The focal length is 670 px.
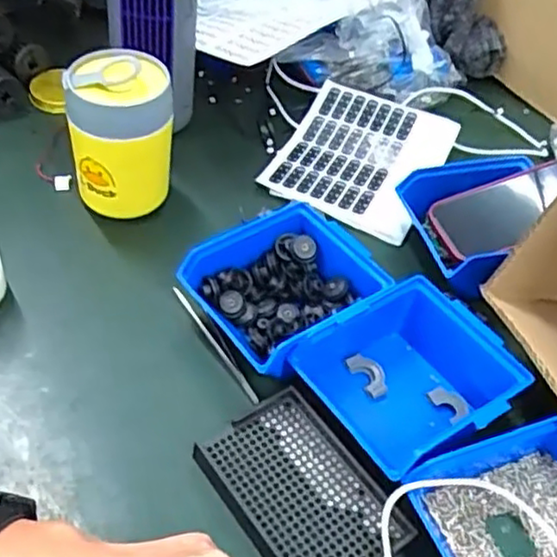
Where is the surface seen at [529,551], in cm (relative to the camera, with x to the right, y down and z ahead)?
(16.3, 17.9, 45.3)

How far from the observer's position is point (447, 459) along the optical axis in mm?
445

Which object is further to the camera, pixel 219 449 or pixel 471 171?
pixel 471 171

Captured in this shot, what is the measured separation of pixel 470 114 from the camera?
814 millimetres

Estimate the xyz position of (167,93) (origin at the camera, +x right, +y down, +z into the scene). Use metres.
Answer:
(-0.095, -0.157, 0.572)

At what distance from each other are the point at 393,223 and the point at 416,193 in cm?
3.9

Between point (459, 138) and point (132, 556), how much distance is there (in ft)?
1.937

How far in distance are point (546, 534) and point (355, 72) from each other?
1.792 feet

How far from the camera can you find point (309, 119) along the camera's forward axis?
2.569ft

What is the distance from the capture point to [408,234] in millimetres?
672

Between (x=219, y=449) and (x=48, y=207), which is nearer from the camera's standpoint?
(x=219, y=449)

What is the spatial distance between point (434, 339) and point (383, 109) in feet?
0.998

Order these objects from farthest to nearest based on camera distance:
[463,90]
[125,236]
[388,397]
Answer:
[463,90] > [125,236] > [388,397]

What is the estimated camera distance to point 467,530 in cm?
46.1

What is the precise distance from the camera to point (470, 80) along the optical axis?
0.857 metres

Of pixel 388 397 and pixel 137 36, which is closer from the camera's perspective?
pixel 388 397

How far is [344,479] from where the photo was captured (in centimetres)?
47.7

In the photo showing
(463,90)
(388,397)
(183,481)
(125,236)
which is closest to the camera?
(183,481)

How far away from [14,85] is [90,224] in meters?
0.217

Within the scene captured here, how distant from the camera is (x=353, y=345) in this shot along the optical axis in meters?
0.566

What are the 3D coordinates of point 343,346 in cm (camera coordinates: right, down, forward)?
(5.3, 5.6, 56.2)

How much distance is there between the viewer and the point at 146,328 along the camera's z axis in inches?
21.90

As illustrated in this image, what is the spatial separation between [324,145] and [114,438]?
416 millimetres
